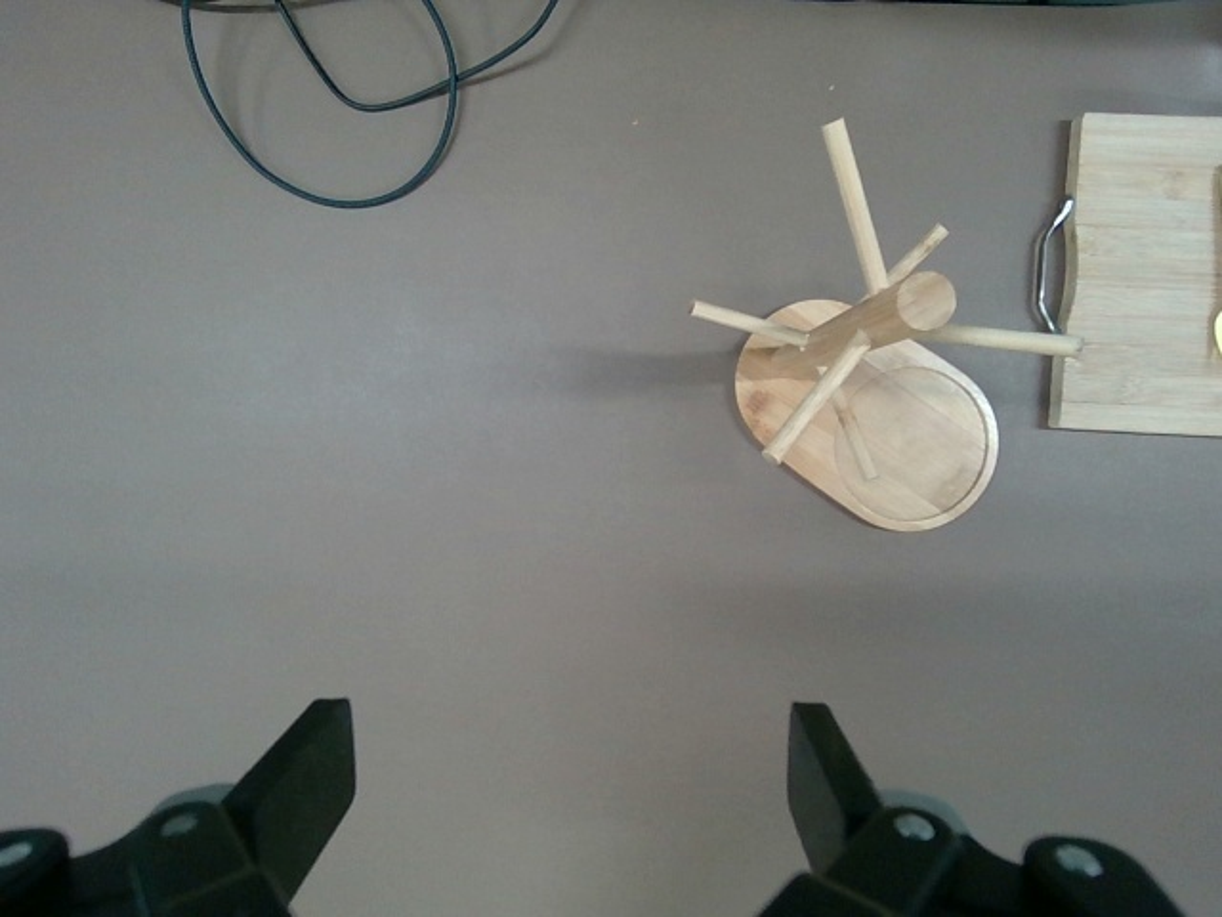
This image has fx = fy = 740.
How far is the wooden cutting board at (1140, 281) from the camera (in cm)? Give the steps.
Actual size ~ 23.8 cm
Endpoints: (1135, 430), (1147, 115)
Apparent size = sqrt((1147 - 1135)**2 + (430 - 115)**2) = 315 px
Distance from the camera = focal length * actual size / apparent size = 740 * 23.8 / 315 = 55.9 cm
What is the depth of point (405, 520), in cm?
60.3
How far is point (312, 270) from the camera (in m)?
0.595
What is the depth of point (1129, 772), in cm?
59.7
